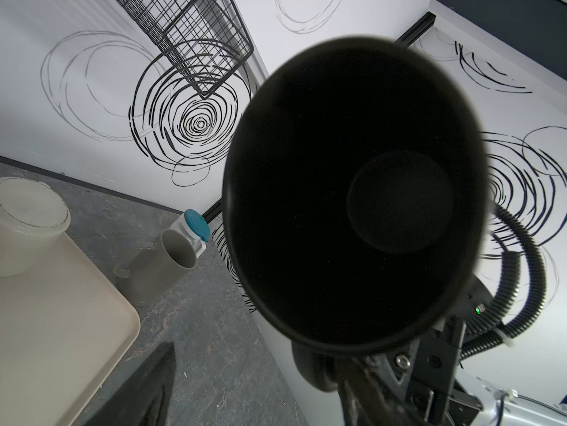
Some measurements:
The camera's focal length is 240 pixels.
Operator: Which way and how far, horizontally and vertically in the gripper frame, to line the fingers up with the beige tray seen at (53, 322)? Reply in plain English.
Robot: In the end effector's frame, pointing the fingers straight at the beige tray seen at (53, 322) calls for a shift of 24.9cm left and 15.8cm down.
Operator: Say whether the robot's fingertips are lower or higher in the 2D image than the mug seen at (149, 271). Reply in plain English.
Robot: The robot's fingertips are lower in the 2D image.
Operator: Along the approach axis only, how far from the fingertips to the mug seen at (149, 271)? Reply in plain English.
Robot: The approach depth from the fingertips to the mug seen at (149, 271) is about 25.0cm.
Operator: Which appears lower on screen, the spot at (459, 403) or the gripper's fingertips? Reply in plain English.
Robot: In the picture, the spot at (459, 403) appears lower than the gripper's fingertips.
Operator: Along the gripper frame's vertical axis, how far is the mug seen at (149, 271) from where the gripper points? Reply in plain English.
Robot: The up/down offset of the mug seen at (149, 271) from the tool axis, in the gripper's frame, is 16.3cm down.
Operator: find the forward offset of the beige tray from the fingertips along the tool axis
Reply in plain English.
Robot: Projected onto the approach axis, the distance from the fingertips to the beige tray comes to 15.4cm.
